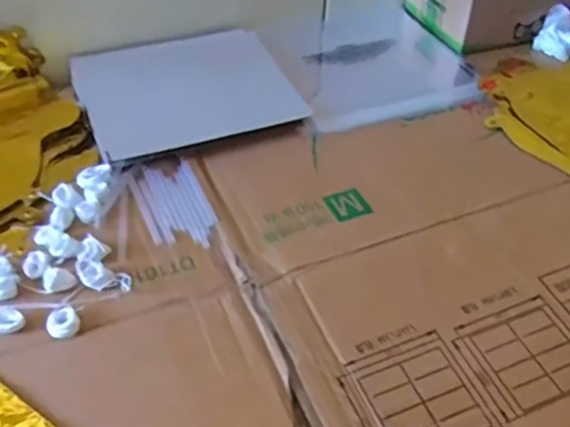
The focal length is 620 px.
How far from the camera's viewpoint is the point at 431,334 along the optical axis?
442mm

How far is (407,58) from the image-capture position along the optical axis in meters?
0.869

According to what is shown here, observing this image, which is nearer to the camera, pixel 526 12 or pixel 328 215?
pixel 328 215

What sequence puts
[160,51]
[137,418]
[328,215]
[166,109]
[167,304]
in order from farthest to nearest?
1. [160,51]
2. [166,109]
3. [328,215]
4. [167,304]
5. [137,418]

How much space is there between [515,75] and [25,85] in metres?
0.520

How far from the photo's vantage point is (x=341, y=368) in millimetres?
421

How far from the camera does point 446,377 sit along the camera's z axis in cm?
42.1

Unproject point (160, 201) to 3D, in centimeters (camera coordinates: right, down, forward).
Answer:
(-10.6, -1.1, 52.9)

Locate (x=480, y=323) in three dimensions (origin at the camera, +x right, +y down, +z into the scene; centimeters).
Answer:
(14.1, 8.0, 45.2)

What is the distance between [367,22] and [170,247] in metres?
0.619

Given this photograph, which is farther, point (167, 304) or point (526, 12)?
point (526, 12)

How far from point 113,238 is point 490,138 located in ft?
1.210

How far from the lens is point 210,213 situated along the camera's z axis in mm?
520

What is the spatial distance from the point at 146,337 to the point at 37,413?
8.1 centimetres

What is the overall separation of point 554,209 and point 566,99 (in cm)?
17.1

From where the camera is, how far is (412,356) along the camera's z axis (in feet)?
1.410

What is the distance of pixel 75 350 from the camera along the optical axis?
417mm

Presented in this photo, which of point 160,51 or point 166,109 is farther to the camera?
point 160,51

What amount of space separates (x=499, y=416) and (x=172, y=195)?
30.7 centimetres

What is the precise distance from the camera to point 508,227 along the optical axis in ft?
1.716

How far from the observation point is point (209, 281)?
18.40 inches

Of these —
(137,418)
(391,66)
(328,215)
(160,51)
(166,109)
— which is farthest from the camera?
(391,66)

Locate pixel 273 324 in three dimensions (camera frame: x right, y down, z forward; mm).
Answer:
(-9, 79, 443)
